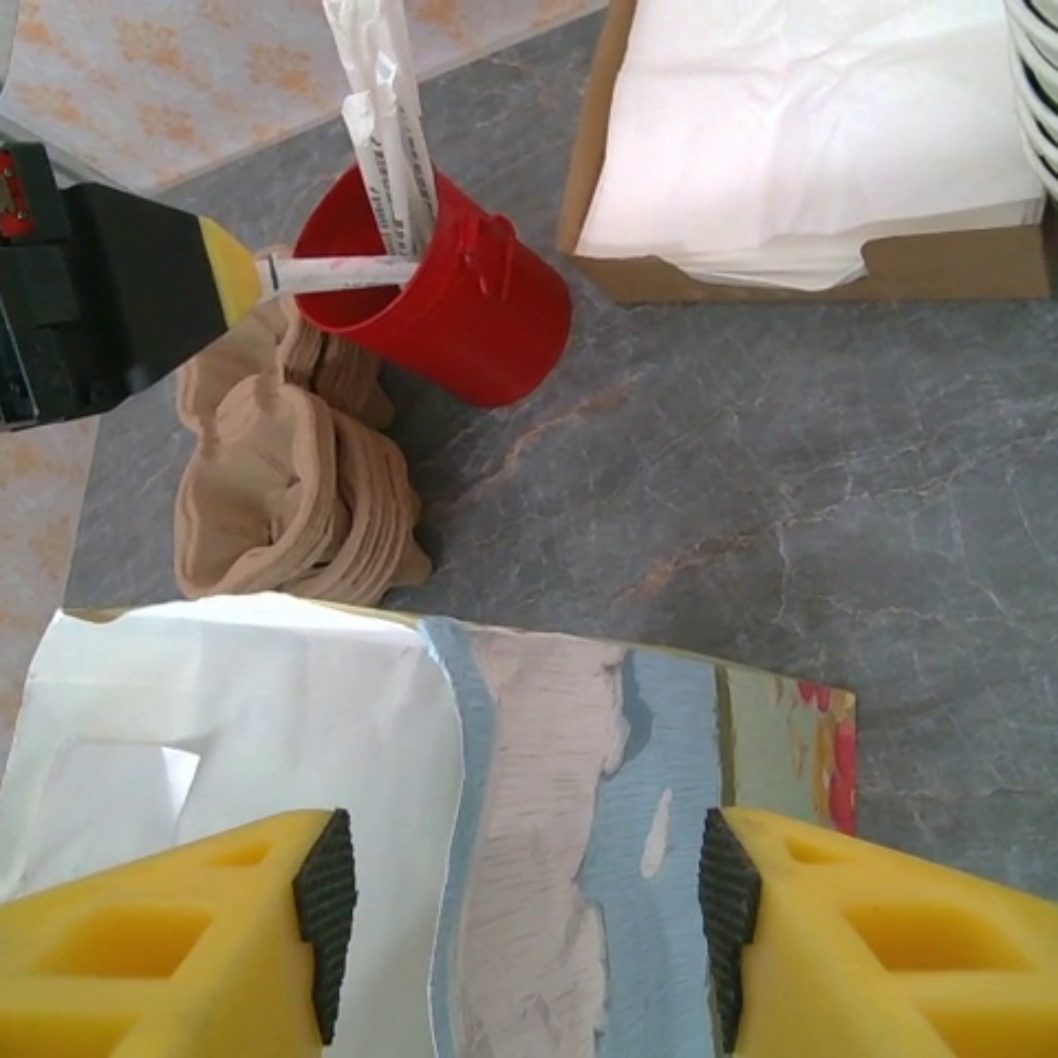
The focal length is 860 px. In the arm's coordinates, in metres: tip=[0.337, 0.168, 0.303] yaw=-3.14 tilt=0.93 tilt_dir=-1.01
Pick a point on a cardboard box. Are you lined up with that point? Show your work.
Cardboard box: at (1001, 263)
Going straight down, the gripper lands at: (970, 799)
Error right in the picture ≈ 0.042 m
Error up in the picture ≈ 0.194 m
Picture right, in the arm's axes = (cos(yaw), sin(yaw)) = (cos(-3.14), sin(-3.14)) = (-1.000, -0.002)
Picture up, in the arm's axes = (-sin(yaw), cos(yaw)) = (0.002, -1.000)
Move = error right × picture right + error up × picture up = 0.042 × (-1.000, -0.002) + 0.194 × (0.002, -1.000) = (-0.042, -0.194) m
Target = tip + move = (0.337, 0.168) + (-0.042, -0.194) = (0.295, -0.026) m
Distance to move = √((-0.042)² + (-0.194)²) = 0.198 m
Lined up (within 0.02 m)? 0.198 ≥ 0.02, so no
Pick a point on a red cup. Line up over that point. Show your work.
Red cup: at (481, 320)
Going straight down, the gripper lands at: (970, 799)
Error right in the picture ≈ -0.176 m
Error up in the picture ≈ 0.222 m
Picture right, in the arm's axes = (cos(yaw), sin(yaw)) = (cos(-3.14), sin(-3.14)) = (-1.000, -0.002)
Picture up, in the arm's axes = (-sin(yaw), cos(yaw)) = (0.002, -1.000)
Move = error right × picture right + error up × picture up = -0.176 × (-1.000, -0.002) + 0.222 × (0.002, -1.000) = (0.176, -0.222) m
Target = tip + move = (0.337, 0.168) + (0.176, -0.222) = (0.513, -0.054) m
Distance to move = √(0.176² + (-0.222)²) = 0.283 m
Lined up already (within 0.02 m)? 0.283 ≥ 0.02, so no
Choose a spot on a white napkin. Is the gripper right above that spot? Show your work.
White napkin: at (774, 122)
Going straight down, the gripper lands at: (970, 799)
Error right in the picture ≈ -0.032 m
Error up in the picture ≈ 0.284 m
Picture right, in the arm's axes = (cos(yaw), sin(yaw)) = (cos(-3.14), sin(-3.14)) = (-1.000, -0.002)
Picture up, in the arm's axes = (-sin(yaw), cos(yaw)) = (0.002, -1.000)
Move = error right × picture right + error up × picture up = -0.032 × (-1.000, -0.002) + 0.284 × (0.002, -1.000) = (0.033, -0.284) m
Target = tip + move = (0.337, 0.168) + (0.033, -0.284) = (0.370, -0.116) m
Distance to move = √(0.033² + (-0.284)²) = 0.286 m
Lined up (within 0.02 m)? 0.286 ≥ 0.02, so no
